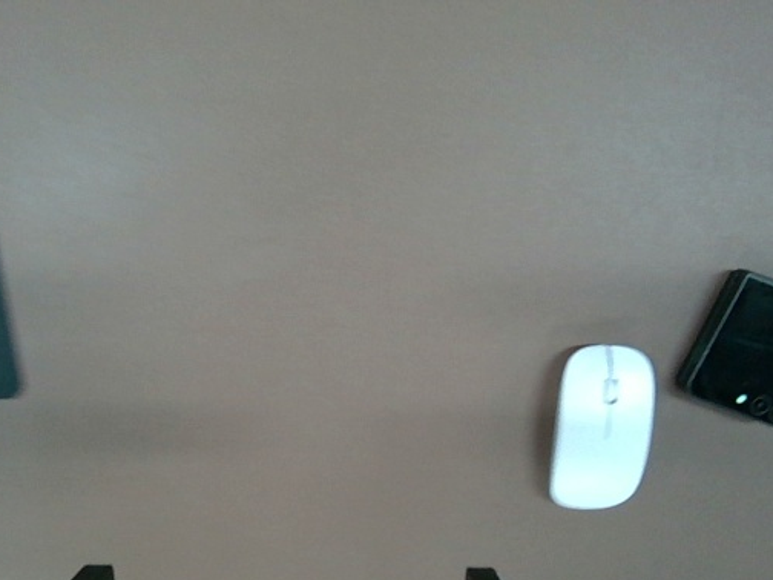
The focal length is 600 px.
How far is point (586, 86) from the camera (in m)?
0.349
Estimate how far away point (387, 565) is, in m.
0.428
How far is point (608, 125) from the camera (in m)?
0.354
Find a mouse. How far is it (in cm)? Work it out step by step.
Pixel: (601, 427)
Endpoints: (595, 508), (612, 346)
Apparent span = √((612 − 595)² + (508 − 346)²) = 163 px
Real span ≈ 11.0 cm
Distance from the camera = focal length × real span / apparent span = 600 × 11.0 / 163 = 40.5 cm
